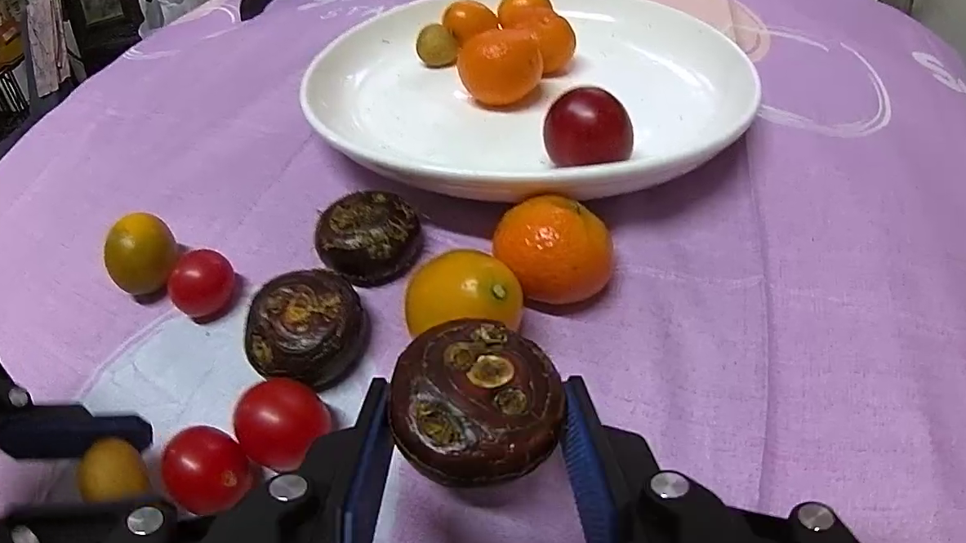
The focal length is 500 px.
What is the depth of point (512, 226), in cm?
17.5
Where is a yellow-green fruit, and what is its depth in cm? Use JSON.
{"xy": [138, 242], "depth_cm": 18.9}
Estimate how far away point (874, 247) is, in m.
0.178
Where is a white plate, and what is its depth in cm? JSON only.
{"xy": [675, 157], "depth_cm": 17.8}
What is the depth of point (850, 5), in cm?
36.3
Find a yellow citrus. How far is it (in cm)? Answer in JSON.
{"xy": [462, 295], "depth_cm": 15.0}
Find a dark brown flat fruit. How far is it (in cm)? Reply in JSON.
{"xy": [477, 414], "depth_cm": 10.5}
